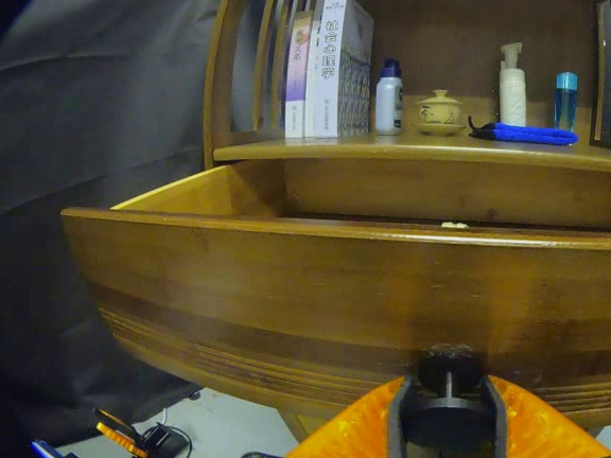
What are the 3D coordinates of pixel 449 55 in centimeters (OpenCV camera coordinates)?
(23.1, -37.5, 53.0)

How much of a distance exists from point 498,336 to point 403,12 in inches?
26.77

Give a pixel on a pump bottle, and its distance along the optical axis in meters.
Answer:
(512, 86), 0.438 meters

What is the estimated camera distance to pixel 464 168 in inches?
15.22

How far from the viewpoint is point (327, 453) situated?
0.275 feet

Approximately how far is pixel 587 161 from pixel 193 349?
14.14 inches

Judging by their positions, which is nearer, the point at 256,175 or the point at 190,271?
the point at 190,271

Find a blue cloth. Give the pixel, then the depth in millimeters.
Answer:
(524, 133), 389 millimeters

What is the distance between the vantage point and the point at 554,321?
10.9cm

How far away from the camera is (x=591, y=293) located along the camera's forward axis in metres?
0.098

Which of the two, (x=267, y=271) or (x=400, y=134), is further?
(x=400, y=134)

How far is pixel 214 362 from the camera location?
20.3 cm

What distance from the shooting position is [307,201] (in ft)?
1.628

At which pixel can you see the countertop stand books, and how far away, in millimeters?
(331, 67), 424 millimeters

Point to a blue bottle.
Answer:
(565, 101)

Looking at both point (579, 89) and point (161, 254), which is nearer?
point (161, 254)

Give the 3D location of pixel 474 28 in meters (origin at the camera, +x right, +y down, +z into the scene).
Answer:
(0.267, -0.442, 0.493)

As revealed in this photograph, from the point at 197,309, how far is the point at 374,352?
0.103 m

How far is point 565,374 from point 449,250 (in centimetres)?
9.4

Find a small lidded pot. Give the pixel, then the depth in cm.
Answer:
(439, 113), 46.9 cm

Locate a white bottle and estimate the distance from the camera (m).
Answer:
(388, 99), 0.478 m

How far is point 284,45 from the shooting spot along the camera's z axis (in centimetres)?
46.1

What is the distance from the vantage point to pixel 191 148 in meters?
0.926
